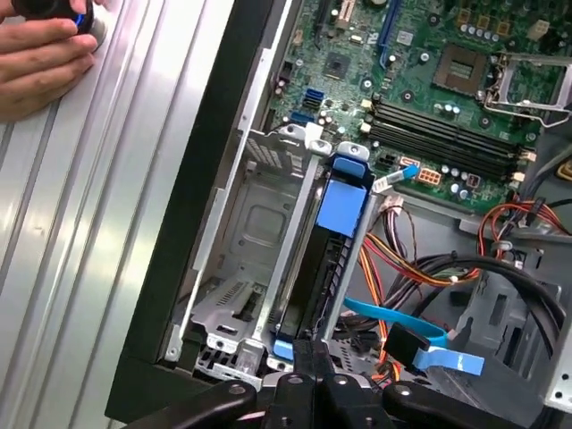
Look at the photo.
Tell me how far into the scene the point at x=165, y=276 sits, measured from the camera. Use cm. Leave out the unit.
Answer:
18.2
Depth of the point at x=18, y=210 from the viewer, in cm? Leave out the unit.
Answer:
36.8
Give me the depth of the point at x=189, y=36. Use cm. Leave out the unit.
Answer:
35.9
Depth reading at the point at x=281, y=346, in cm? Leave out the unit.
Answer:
19.1
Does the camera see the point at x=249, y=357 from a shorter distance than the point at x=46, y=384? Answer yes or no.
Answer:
Yes
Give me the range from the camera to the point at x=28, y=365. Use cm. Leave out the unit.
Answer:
37.2
